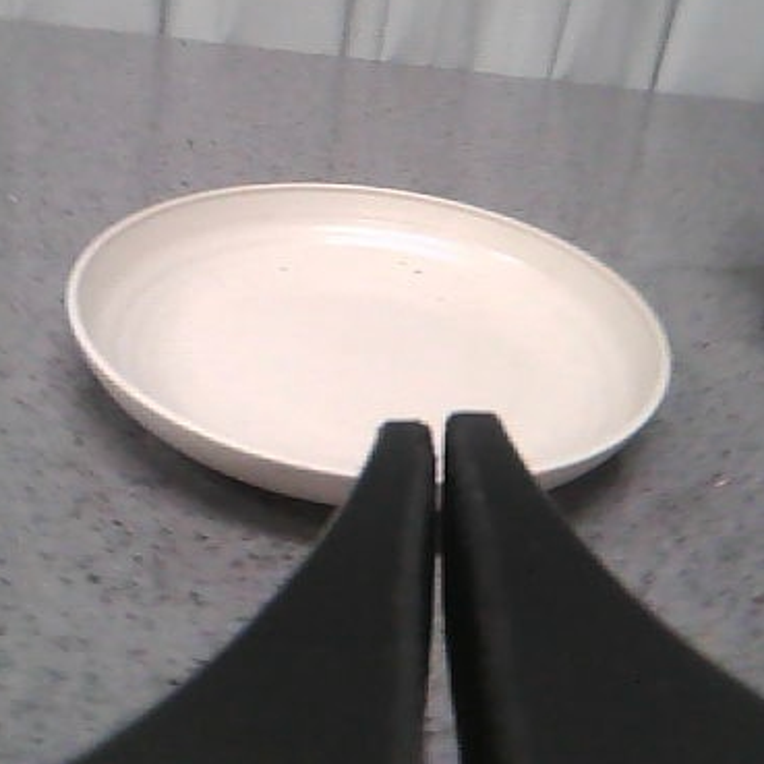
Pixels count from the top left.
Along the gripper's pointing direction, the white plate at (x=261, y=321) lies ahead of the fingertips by 21 centimeters.
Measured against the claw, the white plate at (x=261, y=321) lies left.
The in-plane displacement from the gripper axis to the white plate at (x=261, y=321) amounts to 5 centimeters left and 8 centimeters down.
